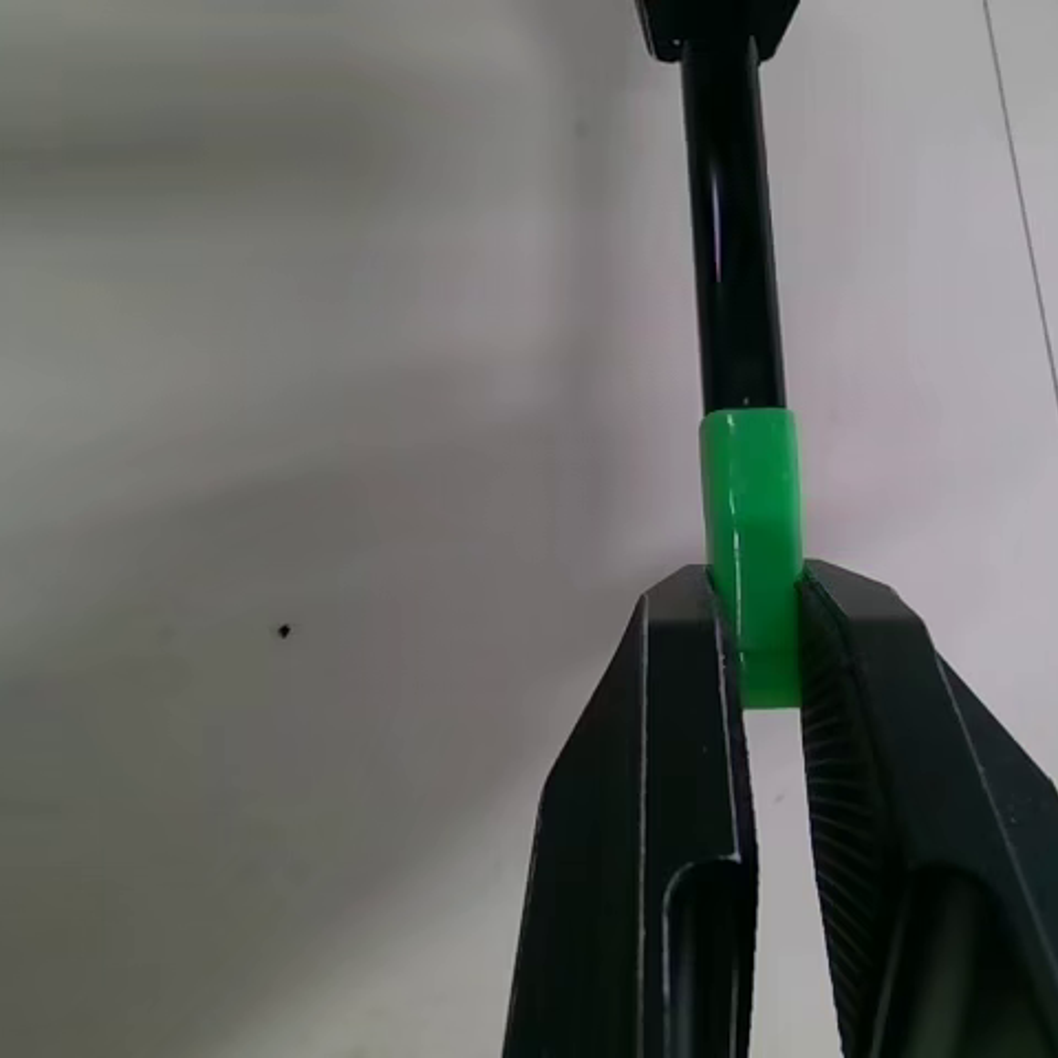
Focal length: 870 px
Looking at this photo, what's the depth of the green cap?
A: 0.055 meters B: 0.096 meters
B

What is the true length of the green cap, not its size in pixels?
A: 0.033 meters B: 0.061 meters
A

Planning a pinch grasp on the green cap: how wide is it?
0.010 meters.

